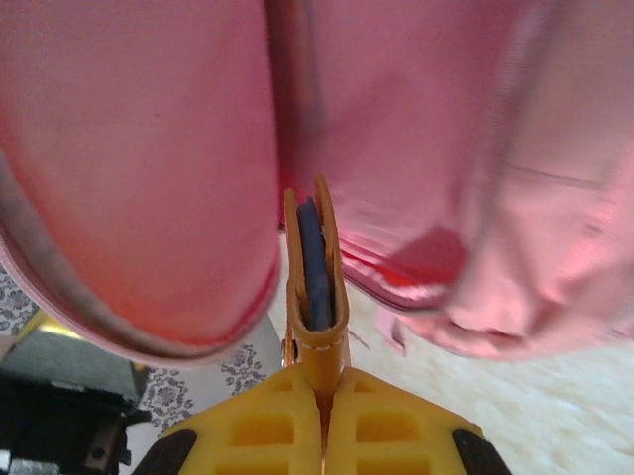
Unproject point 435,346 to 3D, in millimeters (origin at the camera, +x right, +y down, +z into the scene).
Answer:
(104, 92, 341)

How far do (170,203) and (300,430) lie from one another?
0.133m

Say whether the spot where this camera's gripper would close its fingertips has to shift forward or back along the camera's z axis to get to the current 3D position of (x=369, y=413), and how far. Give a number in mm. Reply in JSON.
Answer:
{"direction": "back", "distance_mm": 23}

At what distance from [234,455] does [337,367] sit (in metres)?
0.026

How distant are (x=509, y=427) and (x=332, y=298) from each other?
0.982ft

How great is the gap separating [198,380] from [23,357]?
0.547 metres

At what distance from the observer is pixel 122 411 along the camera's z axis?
19.9cm

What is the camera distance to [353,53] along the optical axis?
0.746 feet

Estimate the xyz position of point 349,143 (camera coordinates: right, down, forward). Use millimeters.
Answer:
(21, -65, 259)

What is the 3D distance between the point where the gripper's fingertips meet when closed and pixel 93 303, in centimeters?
8.9

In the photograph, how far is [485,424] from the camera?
12.69 inches

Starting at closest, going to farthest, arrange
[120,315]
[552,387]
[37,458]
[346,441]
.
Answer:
[346,441] < [120,315] < [37,458] < [552,387]

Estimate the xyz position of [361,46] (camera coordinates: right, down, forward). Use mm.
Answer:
(25, -111, 220)

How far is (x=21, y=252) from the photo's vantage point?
11.4 cm

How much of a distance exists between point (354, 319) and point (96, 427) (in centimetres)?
29.3

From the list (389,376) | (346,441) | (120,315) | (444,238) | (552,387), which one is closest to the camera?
(346,441)

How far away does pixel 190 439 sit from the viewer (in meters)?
0.061

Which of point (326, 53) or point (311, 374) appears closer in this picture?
point (311, 374)

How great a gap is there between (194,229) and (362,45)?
0.454ft

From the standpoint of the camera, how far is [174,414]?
2.118 ft

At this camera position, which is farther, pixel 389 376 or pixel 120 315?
pixel 389 376

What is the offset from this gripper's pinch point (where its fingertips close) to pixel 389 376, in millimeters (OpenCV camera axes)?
(78, 112, 330)

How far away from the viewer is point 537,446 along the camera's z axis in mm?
285

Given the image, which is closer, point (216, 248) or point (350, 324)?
point (216, 248)

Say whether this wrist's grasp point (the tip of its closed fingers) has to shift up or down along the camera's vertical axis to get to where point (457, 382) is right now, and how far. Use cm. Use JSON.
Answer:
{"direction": "down", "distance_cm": 8.6}

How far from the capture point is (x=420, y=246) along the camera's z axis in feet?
0.767

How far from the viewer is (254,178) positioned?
22.1cm
